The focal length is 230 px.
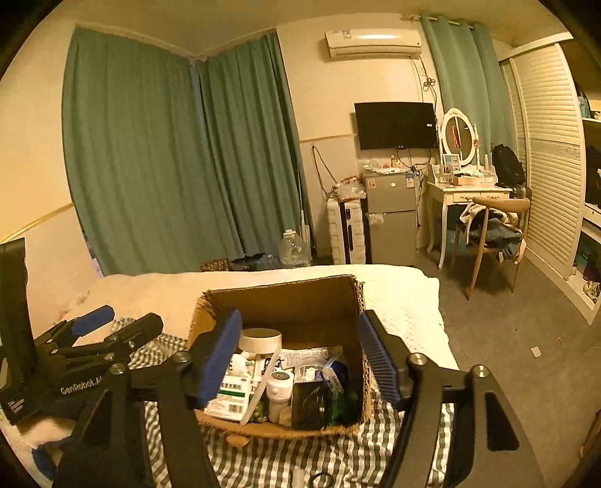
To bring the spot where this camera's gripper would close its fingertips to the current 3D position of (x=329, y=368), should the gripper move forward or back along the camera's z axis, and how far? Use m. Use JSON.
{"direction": "forward", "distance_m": 0.178}

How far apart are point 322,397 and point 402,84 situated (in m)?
2.199

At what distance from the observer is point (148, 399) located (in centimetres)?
6.3

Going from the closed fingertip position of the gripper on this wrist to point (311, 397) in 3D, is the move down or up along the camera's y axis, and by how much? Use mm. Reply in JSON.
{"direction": "down", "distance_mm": 151}

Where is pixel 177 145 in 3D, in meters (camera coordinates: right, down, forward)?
(-1.031, -0.890, 1.593)

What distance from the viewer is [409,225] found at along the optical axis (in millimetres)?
1660

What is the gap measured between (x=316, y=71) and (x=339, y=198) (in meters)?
1.192

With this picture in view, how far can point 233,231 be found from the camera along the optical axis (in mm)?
2338

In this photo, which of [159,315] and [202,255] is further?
[202,255]

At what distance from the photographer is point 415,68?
4.505 feet

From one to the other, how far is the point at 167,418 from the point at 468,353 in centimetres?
135.9

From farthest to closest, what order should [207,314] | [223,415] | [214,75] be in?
[214,75]
[207,314]
[223,415]

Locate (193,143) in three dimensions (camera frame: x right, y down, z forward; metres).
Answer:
(-0.987, -0.988, 1.792)

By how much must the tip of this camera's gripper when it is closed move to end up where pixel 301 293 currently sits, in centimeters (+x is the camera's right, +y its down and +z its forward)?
(-0.1, 3.0, 23.5)

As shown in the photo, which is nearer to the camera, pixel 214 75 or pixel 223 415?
pixel 223 415

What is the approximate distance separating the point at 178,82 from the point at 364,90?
1.663 m

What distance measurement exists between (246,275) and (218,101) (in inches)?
80.15

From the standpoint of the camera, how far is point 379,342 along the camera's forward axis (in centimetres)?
9.2

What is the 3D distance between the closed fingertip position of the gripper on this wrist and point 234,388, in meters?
0.264

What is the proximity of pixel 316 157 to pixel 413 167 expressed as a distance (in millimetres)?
870

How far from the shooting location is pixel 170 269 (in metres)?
1.473

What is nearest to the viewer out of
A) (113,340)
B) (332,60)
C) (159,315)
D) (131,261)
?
(113,340)

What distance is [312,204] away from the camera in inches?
83.78

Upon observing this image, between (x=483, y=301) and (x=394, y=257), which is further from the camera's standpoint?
(x=394, y=257)

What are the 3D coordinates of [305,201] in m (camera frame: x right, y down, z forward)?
(0.041, -0.460, 2.114)

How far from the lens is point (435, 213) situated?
67.92 inches

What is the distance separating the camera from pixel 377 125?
5.371ft
